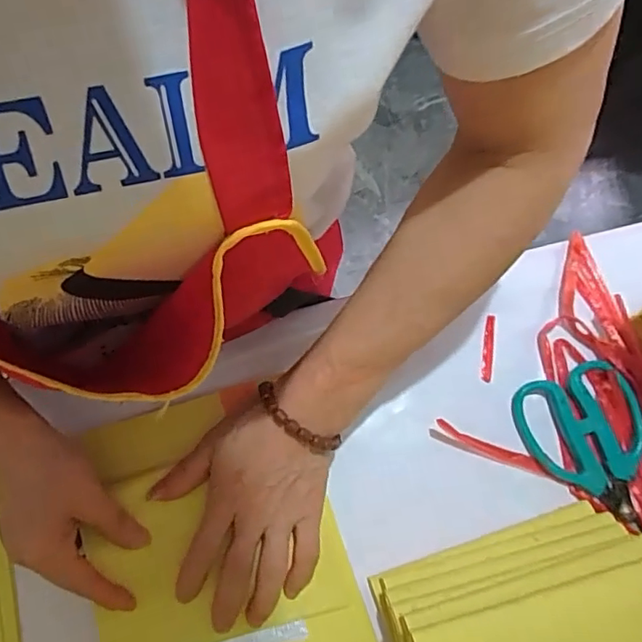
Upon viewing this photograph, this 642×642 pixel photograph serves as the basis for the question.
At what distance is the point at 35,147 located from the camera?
0.153 meters

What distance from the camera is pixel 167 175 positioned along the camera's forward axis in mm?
169

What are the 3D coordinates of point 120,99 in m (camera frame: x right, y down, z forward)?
(-0.059, -0.065, 0.157)

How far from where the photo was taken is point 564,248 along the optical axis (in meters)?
0.462

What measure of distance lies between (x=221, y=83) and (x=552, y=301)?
36.3 centimetres

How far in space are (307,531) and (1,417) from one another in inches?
7.96

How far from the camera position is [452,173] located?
1.001 feet

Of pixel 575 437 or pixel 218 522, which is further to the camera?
pixel 575 437

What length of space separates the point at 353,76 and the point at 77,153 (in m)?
0.090

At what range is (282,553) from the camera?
1.120 feet

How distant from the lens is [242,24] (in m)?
0.143

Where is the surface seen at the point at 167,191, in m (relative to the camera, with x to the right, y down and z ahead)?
(-0.050, -0.041, 0.170)

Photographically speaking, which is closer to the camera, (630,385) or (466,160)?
(466,160)

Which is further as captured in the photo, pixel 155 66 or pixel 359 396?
pixel 359 396

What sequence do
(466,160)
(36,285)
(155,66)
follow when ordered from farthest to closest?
(466,160)
(36,285)
(155,66)

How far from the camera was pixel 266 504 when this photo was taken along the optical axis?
34.1 cm

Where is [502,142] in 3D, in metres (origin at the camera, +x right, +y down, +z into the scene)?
(0.084, -0.085, 0.284)

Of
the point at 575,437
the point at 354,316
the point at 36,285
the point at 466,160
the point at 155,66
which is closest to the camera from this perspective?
the point at 155,66

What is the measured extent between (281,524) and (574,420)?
0.730 feet

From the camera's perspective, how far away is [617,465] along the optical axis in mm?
412

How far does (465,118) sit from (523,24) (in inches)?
2.67

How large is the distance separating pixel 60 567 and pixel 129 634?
92 mm

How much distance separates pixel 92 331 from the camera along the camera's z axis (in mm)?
296
